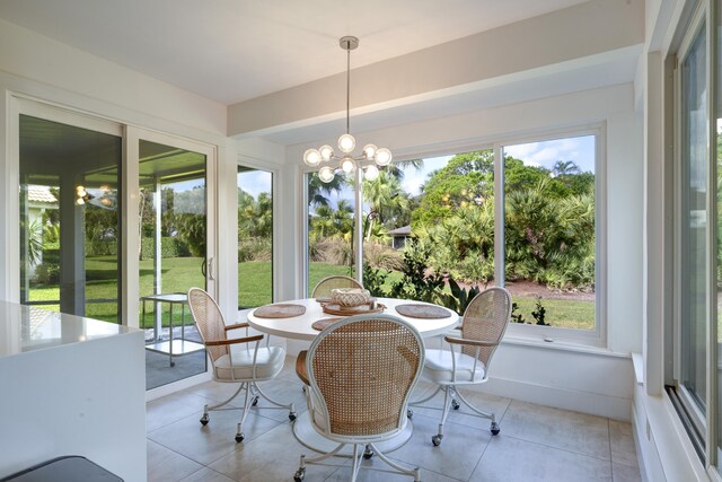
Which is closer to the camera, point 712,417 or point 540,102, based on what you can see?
point 712,417

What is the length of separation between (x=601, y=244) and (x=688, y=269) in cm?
136

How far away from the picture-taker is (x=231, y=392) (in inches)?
127

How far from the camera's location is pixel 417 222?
3785 millimetres

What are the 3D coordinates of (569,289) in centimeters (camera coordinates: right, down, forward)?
(172, 40, 308)

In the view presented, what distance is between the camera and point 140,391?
4.00ft

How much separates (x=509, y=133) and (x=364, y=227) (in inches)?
68.6

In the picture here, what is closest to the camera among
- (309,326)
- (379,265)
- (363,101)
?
(309,326)

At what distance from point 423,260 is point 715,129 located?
2.69 meters

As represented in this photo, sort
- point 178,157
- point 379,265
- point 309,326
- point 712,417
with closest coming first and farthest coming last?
point 712,417 → point 309,326 → point 178,157 → point 379,265

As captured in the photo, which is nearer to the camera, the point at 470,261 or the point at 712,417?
the point at 712,417

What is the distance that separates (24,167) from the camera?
2373 mm

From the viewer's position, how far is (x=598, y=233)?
296 cm

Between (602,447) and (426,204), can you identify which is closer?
(602,447)

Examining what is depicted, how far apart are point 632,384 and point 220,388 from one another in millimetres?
3256

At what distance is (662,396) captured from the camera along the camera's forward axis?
1826 mm

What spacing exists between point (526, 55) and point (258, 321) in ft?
7.50

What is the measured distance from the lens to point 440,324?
224cm

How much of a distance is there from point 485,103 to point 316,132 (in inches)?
70.0

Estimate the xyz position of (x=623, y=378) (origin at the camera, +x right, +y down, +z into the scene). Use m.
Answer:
(1.90, 1.00, 2.70)

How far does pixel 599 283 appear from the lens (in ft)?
9.70

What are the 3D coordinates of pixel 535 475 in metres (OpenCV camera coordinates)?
(0.96, 1.29, 2.05)

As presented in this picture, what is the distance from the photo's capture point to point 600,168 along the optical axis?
9.64ft
